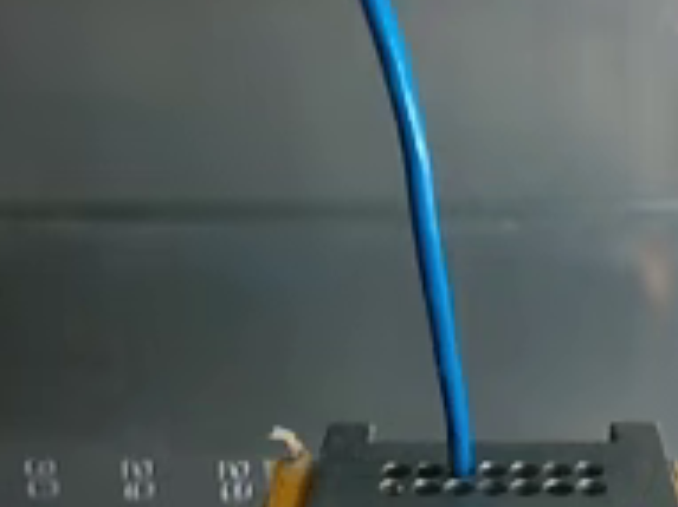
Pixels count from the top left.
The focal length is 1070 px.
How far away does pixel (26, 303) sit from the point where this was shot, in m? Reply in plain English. Measured from the camera, pixel (26, 303) is 0.217 meters away.
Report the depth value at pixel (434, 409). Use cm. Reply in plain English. The camera is separated from pixel (434, 409) by 20.5 centimeters.
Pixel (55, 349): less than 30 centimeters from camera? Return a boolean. true
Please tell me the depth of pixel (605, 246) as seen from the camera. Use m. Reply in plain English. Looking through the camera, pixel (605, 246) is about 0.192 meters away.
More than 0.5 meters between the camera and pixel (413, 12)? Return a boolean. false
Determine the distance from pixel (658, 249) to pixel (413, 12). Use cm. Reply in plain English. A string stretched from pixel (658, 249) to pixel (413, 12) would measure 6.1 centimeters.
